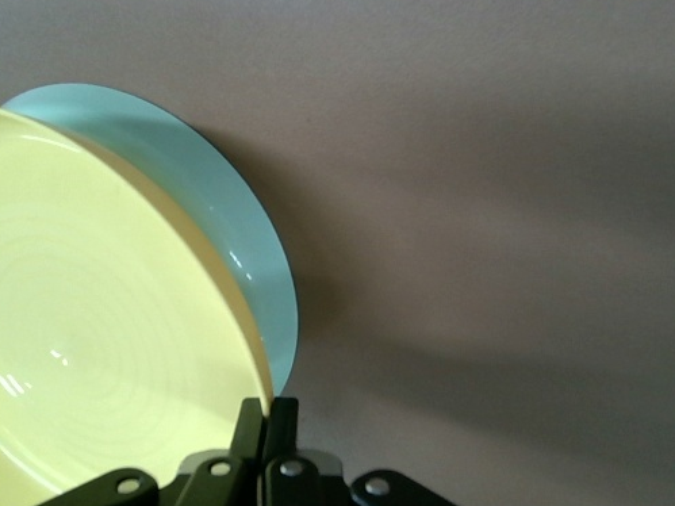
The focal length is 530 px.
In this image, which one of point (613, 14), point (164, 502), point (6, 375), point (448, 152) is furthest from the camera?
point (6, 375)

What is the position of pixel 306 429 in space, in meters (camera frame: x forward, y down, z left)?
(0.229, 0.077, 0.014)

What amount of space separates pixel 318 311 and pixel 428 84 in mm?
93

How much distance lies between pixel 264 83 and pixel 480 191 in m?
0.080

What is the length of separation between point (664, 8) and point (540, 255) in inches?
2.95

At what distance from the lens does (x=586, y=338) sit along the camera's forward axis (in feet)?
0.588

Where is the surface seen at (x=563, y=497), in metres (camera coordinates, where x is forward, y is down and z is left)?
(0.208, 0.094, -0.087)

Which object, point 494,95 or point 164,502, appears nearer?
point 164,502

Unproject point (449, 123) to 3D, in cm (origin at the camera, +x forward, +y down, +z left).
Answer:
(16.3, -4.0, -3.5)

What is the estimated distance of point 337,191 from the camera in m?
0.182

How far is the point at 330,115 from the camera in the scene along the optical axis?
0.172 meters

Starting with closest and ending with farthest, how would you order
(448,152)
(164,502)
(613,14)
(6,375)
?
(164,502) < (613,14) < (448,152) < (6,375)

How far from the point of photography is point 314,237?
0.628ft

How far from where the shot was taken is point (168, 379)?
17.6 cm

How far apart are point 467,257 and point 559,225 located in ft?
0.099

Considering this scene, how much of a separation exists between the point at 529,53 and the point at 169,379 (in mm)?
152

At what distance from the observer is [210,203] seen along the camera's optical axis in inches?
7.48

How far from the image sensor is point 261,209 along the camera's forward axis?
0.623ft

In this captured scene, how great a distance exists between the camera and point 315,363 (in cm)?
21.4

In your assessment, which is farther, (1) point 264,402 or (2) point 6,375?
(2) point 6,375

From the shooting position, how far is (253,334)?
0.490 feet

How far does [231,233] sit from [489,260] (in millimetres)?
91

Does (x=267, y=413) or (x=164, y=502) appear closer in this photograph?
(x=164, y=502)
